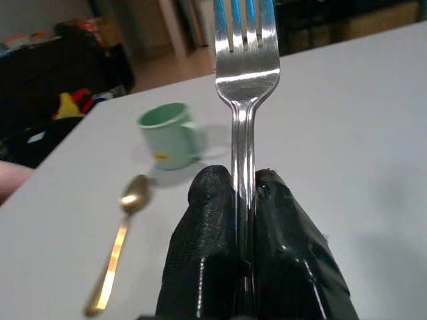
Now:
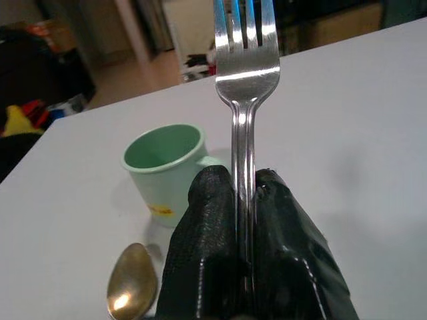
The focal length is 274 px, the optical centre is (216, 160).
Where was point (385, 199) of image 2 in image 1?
[323, 157]
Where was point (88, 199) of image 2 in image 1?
[114, 154]
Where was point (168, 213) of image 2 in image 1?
[165, 158]
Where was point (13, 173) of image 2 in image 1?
[63, 138]
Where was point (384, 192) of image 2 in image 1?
[324, 153]
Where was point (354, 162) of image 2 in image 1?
[311, 133]
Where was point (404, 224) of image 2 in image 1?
[327, 173]
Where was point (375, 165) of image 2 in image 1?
[326, 136]
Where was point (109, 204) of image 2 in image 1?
[128, 158]
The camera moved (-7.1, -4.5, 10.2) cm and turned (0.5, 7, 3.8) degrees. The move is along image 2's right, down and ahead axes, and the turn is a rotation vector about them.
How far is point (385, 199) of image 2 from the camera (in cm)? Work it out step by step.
Match in image 1: (323, 157)
Lens distortion: small
With the camera's turn undone = (323, 157) rotated by (-0.5, -7, -3.8) degrees = (286, 154)
Parallax in x = 286 − 385 = -99 px
Pixels from centre = 286 − 216 = 70 px
Depth = (focal length × move right − pixels from centre × move ahead) / parallax = (274 × (-7.1) − 70 × 10.2) / (-99) = (-1945.4 − 714) / (-99) = -2659.4 / (-99) = 26.9 cm
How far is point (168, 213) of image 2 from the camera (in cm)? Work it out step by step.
Match in image 1: (165, 158)
Lens distortion: small
With the camera's turn undone = (165, 158) rotated by (-0.5, -7, -3.8) degrees = (129, 165)
Parallax in y = 165 − 213 = -48 px
Pixels from centre = 165 − 160 = 5 px
Depth = (focal length × move down − pixels from centre × move ahead) / parallax = (274 × (-4.5) − 5 × 10.2) / (-48) = (-1233 − 51) / (-48) = -1284 / (-48) = 26.8 cm
